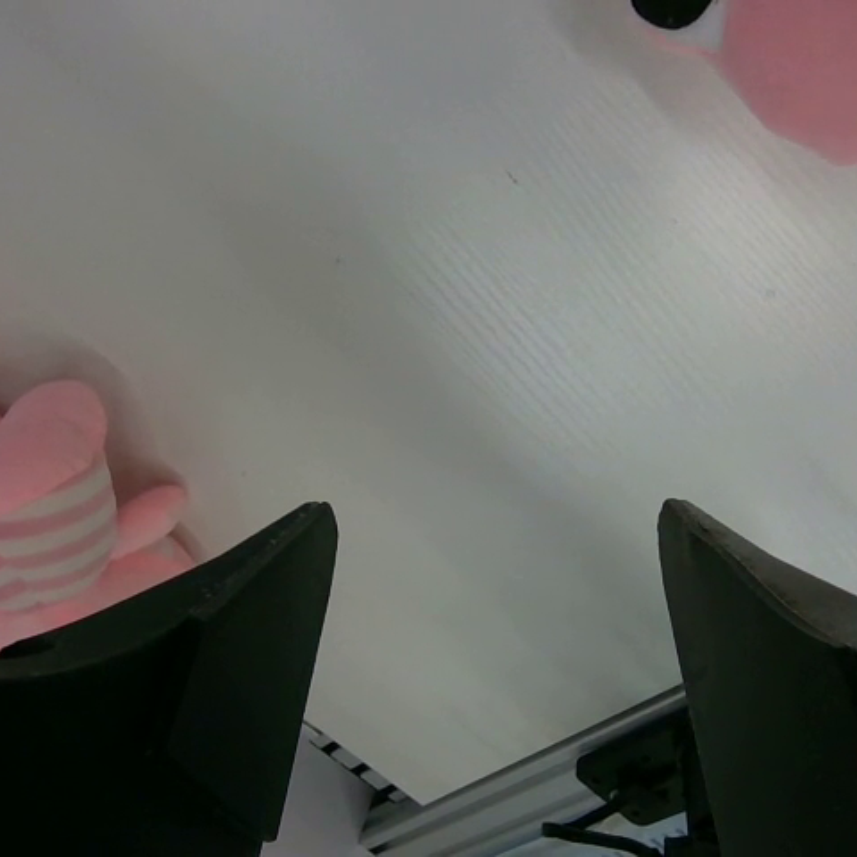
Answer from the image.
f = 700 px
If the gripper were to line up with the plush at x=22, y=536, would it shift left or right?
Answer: left
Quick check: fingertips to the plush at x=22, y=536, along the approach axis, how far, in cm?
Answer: 7.5 cm
